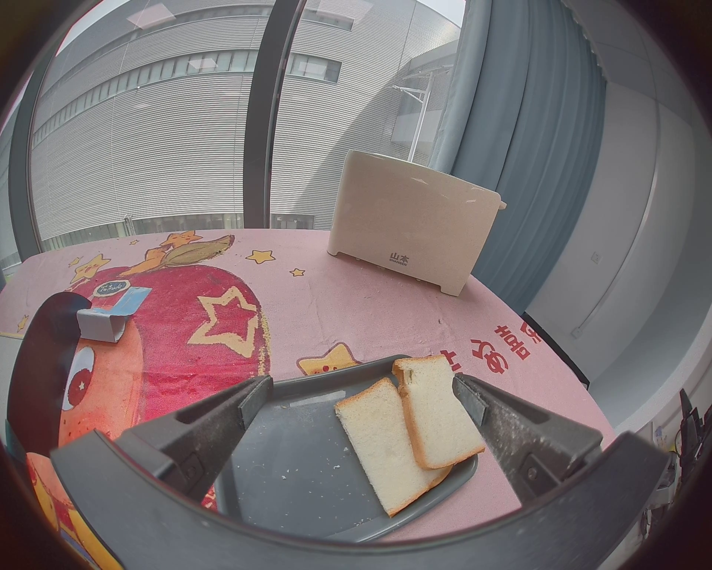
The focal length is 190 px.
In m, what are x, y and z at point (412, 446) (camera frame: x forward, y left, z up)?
(0.095, -0.035, -0.099)

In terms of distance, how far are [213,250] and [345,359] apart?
0.828ft

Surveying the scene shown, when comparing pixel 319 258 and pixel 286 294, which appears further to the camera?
pixel 319 258

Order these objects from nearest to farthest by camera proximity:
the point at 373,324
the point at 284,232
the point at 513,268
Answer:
1. the point at 373,324
2. the point at 284,232
3. the point at 513,268

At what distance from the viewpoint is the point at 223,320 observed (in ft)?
0.518

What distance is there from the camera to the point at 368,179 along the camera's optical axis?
231 mm

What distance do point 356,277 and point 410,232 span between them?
0.096 metres

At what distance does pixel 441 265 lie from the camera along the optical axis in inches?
10.27

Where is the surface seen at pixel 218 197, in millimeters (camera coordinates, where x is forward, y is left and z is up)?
(536, 466, 296)

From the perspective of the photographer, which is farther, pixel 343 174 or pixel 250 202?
pixel 250 202

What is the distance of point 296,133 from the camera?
49.7 centimetres

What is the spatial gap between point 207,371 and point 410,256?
10.37 inches

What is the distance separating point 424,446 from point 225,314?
19.4 cm

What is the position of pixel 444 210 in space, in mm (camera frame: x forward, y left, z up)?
(224, -112, 95)

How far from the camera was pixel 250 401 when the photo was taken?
0.243 ft

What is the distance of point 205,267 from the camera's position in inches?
8.37

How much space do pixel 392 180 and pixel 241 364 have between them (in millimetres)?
253

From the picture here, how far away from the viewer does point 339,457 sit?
0.295 feet

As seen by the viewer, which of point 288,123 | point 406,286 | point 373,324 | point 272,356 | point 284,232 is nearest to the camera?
point 272,356

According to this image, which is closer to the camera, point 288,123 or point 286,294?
point 286,294

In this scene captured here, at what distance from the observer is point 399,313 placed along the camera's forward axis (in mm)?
221

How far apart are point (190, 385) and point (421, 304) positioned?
0.253 meters

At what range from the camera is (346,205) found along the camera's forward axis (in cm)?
25.7
